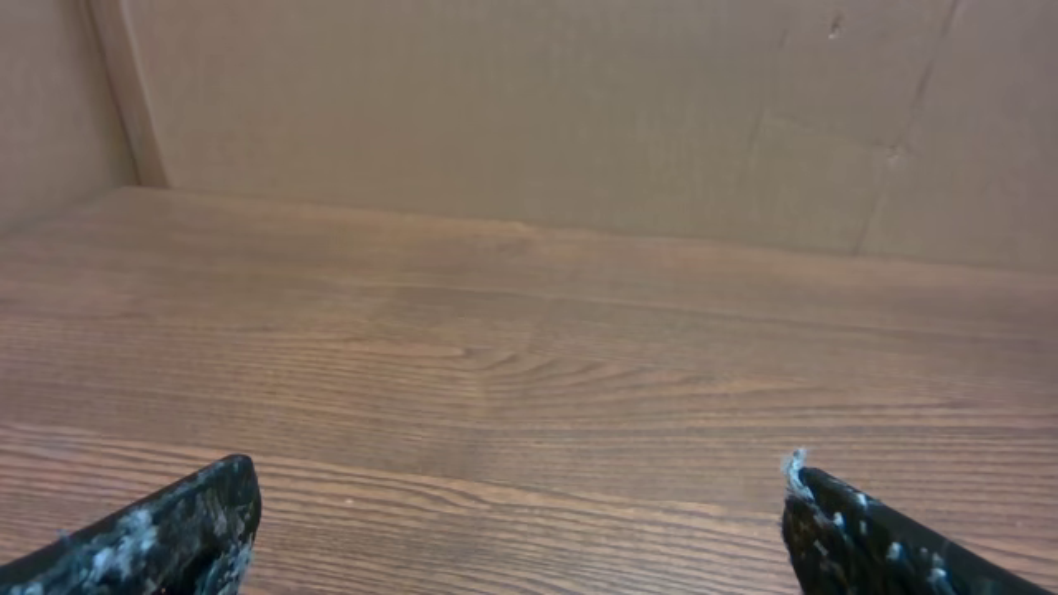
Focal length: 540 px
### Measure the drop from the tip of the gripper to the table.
167 mm

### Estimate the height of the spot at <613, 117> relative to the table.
123 mm

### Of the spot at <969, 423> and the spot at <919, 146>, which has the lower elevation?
the spot at <969, 423>

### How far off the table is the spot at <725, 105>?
145 mm

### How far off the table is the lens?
244 mm

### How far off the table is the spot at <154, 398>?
0 mm

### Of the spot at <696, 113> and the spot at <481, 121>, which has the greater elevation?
the spot at <696, 113>

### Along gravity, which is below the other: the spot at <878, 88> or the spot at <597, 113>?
the spot at <597, 113>

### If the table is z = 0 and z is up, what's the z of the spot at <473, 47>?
181 mm

